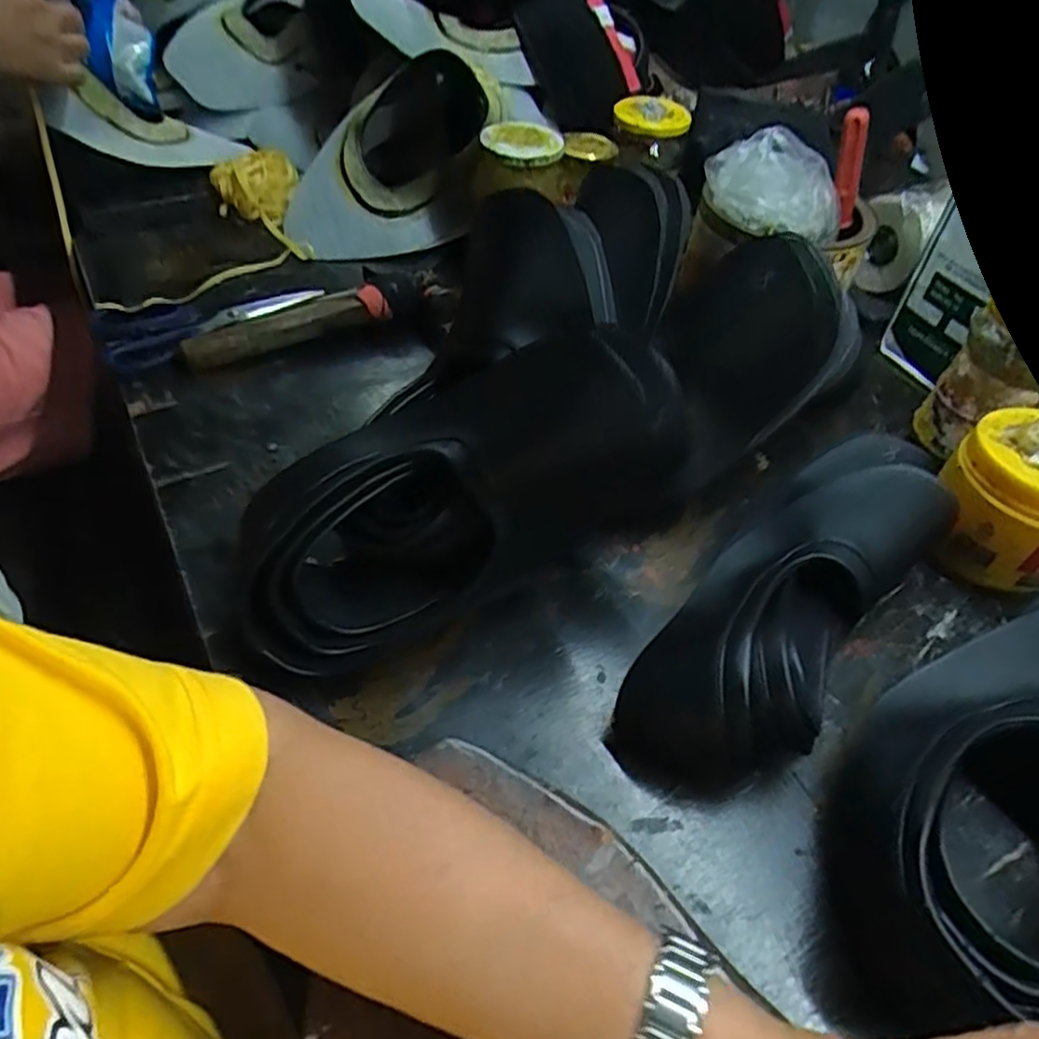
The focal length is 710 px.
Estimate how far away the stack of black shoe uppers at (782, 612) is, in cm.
42.0
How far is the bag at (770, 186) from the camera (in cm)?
54.6
